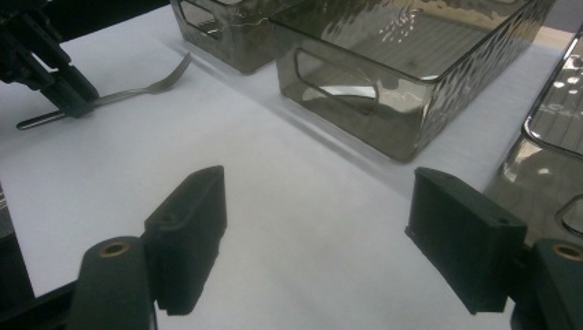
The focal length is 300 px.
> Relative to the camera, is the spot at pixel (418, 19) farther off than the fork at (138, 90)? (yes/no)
yes
